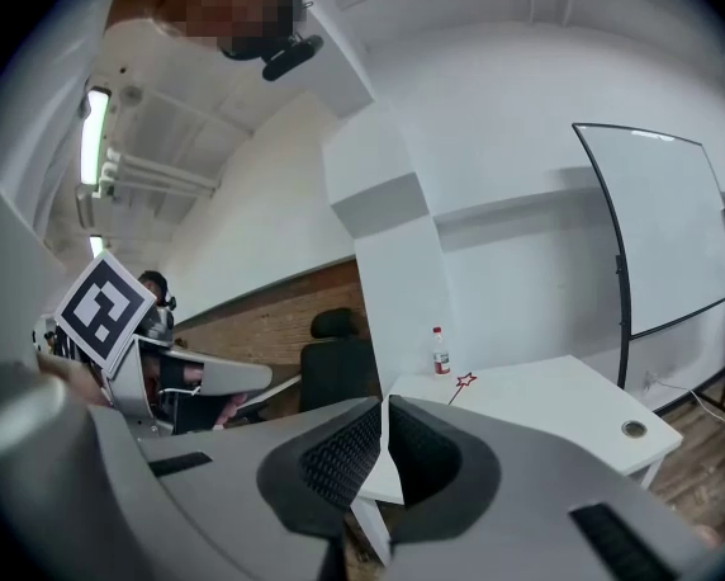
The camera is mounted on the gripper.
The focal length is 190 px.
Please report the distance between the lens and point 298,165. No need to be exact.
120 cm.
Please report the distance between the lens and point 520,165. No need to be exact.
61 cm.
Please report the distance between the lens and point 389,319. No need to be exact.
88 cm.
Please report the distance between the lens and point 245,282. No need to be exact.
145 cm.
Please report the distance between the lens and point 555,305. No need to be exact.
67 cm.
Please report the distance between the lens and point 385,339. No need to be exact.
88 cm.
